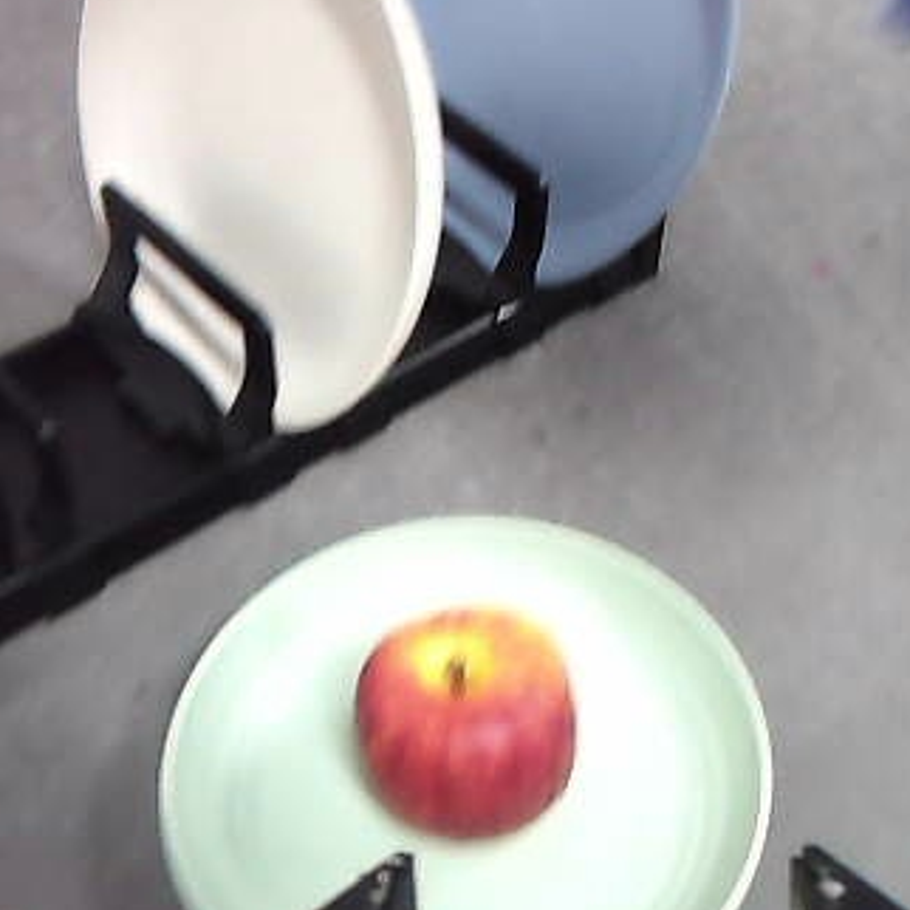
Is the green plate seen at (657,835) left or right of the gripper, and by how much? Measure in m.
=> right: 0.017 m
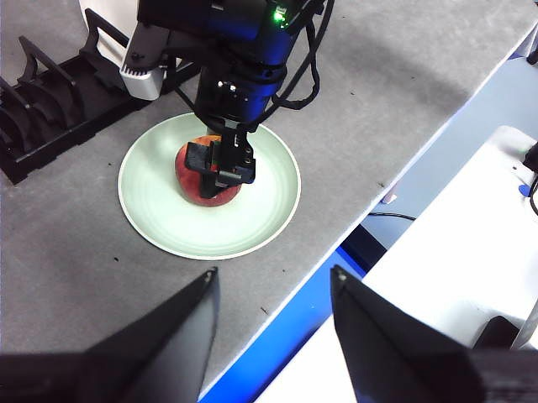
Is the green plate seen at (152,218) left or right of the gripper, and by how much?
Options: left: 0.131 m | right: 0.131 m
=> left: 0.131 m
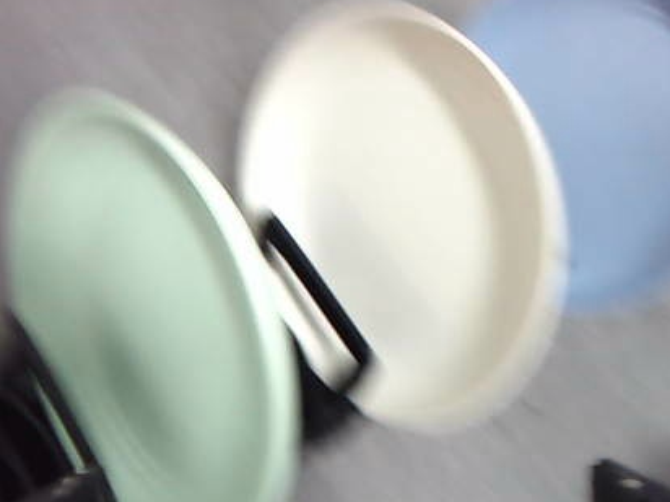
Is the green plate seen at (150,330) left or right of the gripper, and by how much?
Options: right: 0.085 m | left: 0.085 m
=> left: 0.085 m
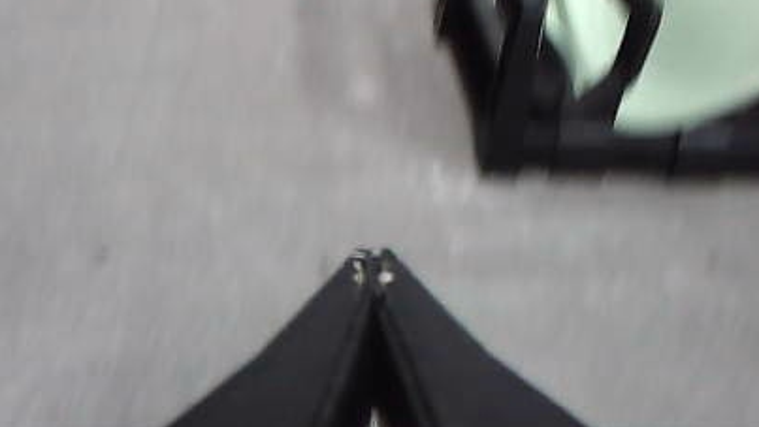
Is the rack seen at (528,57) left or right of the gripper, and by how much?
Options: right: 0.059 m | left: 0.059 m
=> right: 0.059 m
